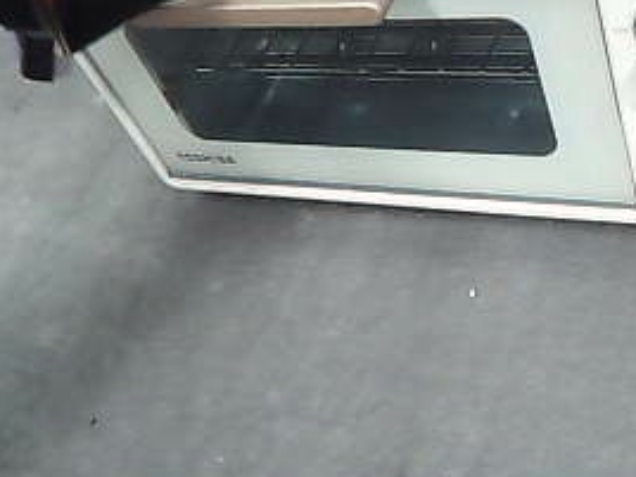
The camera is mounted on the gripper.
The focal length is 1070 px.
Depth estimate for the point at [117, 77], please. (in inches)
24 inches.
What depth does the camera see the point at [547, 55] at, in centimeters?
I'd say 46 centimeters.
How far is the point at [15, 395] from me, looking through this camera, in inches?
25 inches, roughly.
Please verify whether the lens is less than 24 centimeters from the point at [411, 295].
No.
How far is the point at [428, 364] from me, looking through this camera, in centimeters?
That's 55 centimeters.
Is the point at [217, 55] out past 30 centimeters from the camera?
Yes.
